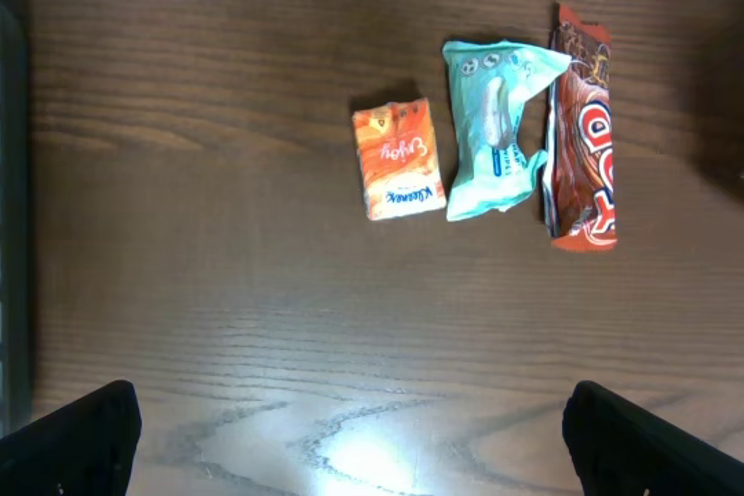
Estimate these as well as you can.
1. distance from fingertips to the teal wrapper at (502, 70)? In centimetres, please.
25.8 cm
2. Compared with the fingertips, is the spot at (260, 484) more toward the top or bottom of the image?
bottom
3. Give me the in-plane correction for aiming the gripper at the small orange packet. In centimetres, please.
right: 2.7 cm; up: 1.5 cm
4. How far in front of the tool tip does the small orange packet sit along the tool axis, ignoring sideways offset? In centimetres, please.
23.0 cm
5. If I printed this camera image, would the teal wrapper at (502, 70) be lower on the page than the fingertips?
no
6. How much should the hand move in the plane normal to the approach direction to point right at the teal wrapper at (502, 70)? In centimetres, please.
right: 9.6 cm; up: 4.9 cm
